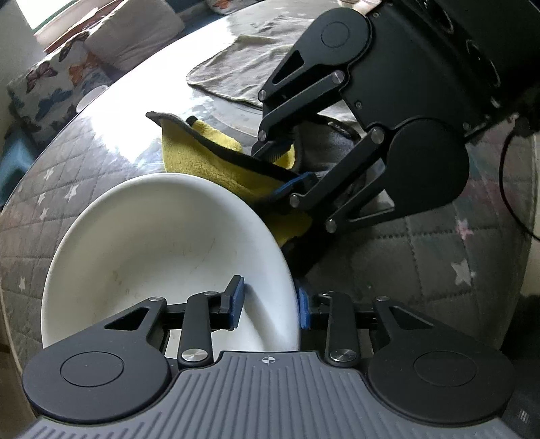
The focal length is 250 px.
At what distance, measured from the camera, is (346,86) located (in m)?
0.114

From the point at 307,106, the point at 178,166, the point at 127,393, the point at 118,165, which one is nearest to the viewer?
the point at 127,393

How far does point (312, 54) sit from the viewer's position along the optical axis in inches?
4.75

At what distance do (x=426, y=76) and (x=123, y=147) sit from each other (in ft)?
1.068

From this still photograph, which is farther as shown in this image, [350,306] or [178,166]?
[178,166]

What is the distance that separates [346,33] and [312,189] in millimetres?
93

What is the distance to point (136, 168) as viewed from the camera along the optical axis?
0.835 feet

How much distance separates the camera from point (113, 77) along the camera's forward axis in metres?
1.133

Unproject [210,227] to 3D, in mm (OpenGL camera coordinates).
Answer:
(-40, -5, -170)

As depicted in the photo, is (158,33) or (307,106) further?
(158,33)

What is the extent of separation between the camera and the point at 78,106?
37.01 inches

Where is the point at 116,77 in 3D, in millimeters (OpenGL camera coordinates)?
(-928, 875, -1139)

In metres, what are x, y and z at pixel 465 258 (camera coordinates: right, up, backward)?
(0.162, -0.031, -0.160)

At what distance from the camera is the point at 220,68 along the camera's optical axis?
1.063ft

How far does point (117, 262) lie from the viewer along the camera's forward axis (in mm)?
184

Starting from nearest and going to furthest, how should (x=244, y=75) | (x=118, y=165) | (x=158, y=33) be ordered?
1. (x=118, y=165)
2. (x=244, y=75)
3. (x=158, y=33)

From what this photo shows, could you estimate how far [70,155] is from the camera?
0.998 ft

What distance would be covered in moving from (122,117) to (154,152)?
0.434ft

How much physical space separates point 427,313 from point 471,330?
0.047 metres

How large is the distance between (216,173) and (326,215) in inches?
3.22

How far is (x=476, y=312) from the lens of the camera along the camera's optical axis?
0.139m

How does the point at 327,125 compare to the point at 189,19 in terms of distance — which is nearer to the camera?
the point at 327,125

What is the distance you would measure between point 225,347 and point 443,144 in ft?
0.556
